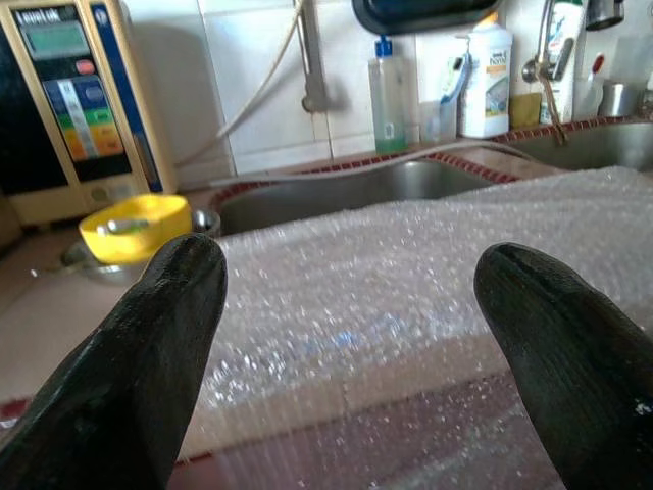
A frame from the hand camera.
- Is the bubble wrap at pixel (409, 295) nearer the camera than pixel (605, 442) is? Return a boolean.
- false
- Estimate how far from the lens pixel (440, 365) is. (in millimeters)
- about 296 mm
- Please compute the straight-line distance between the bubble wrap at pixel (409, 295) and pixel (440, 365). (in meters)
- about 0.055 m
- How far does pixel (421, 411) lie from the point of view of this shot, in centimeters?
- about 32.5 cm
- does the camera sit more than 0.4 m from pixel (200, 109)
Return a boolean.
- true
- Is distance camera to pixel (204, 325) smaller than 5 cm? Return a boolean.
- false
